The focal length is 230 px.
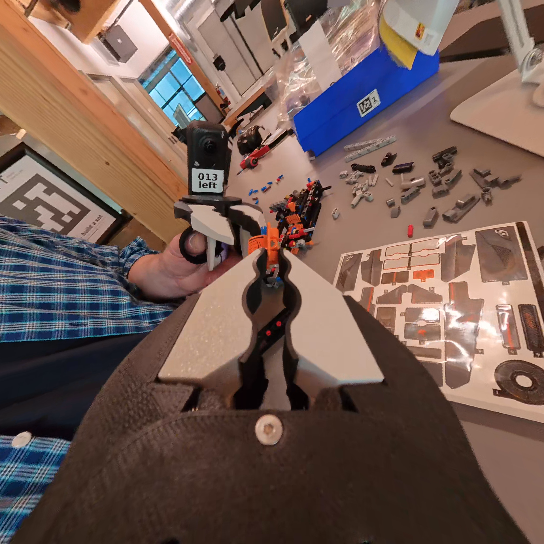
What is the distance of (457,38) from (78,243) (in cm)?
82.8

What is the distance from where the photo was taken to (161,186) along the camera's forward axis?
75.7cm

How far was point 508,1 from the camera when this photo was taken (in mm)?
231

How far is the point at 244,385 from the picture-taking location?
24.7 cm

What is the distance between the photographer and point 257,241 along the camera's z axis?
15.5 centimetres

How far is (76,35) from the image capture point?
3.72 m

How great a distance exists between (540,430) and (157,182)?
896mm

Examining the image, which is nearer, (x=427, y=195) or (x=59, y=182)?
(x=427, y=195)

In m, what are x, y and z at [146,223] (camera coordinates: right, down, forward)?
(-0.454, -0.174, 0.826)

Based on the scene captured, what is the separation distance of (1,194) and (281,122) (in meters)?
0.78

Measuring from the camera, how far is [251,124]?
1595 millimetres

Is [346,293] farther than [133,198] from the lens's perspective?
No

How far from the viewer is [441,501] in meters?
0.04

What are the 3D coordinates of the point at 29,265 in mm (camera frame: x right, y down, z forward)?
(-270, -8, 254)

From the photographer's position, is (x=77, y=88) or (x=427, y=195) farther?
(x=77, y=88)

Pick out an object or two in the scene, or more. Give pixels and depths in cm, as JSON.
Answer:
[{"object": "orange sub-assembly", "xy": [271, 235], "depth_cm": 14.9}]

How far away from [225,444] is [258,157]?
0.92 metres

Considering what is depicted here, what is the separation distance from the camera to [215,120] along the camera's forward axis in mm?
2556
